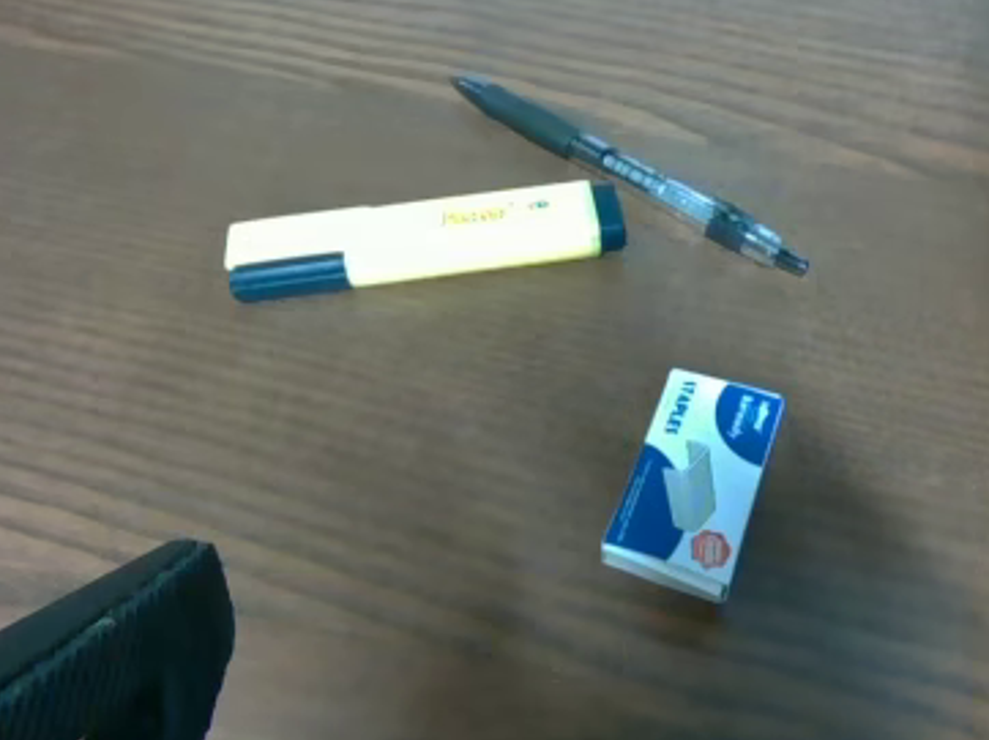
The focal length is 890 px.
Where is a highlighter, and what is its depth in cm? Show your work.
Pixel: (534, 225)
Opposite edges: (225, 264), (621, 215)
Size in the image = √((621 − 225)² + (264 − 215)²) = 399 px
True size ≈ 11.6 cm
Depth = focal length × true size ÷ size in the image = 890 × 11.6 ÷ 399 = 25.9 cm
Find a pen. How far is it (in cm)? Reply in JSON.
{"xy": [728, 225], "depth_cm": 27.9}
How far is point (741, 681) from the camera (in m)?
0.200
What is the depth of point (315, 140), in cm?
30.7
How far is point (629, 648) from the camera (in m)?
0.204
